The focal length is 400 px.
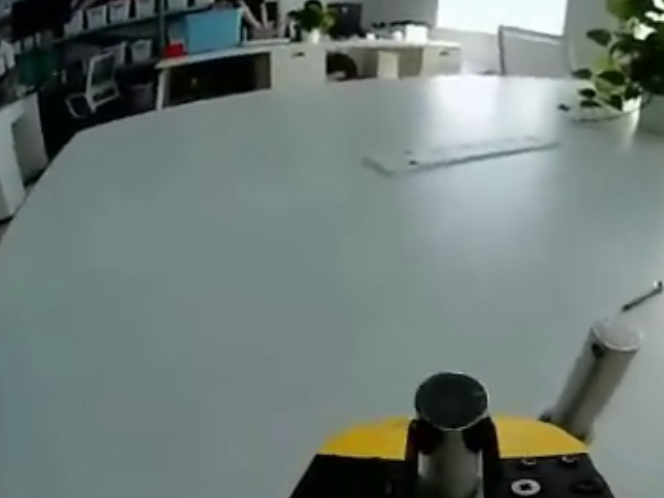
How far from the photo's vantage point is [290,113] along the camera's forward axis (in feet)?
2.115

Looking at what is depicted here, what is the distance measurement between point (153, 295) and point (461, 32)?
13.225 ft

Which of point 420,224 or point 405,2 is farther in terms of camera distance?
point 405,2

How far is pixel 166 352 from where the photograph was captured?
20.7cm

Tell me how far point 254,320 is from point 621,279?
0.812 ft

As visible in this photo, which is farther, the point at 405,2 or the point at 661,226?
the point at 405,2

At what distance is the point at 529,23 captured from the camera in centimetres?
261.9

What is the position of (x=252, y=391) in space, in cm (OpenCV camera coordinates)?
(-4.1, 6.8, 18.3)

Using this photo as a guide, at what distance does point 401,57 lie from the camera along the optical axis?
3.087 m

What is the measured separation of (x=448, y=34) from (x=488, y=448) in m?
4.302

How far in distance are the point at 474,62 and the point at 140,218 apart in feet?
12.326

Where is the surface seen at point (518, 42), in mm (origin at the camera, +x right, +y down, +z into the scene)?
(731, -885, 1383)

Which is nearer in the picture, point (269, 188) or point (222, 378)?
point (222, 378)

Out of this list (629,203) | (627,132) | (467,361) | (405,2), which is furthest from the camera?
(405,2)

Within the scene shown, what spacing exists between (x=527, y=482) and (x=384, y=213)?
0.273 metres

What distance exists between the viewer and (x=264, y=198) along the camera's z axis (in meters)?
0.363

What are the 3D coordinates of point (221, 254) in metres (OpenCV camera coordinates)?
(-0.083, 0.004, 0.287)

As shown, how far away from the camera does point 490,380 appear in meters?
0.175

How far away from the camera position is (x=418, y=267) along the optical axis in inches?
10.19

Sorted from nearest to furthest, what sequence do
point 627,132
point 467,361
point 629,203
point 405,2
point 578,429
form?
point 578,429 → point 467,361 → point 629,203 → point 627,132 → point 405,2

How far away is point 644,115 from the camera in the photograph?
2.038 ft

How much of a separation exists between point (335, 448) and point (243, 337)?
5.27 inches

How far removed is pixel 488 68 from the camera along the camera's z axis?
319.7 cm
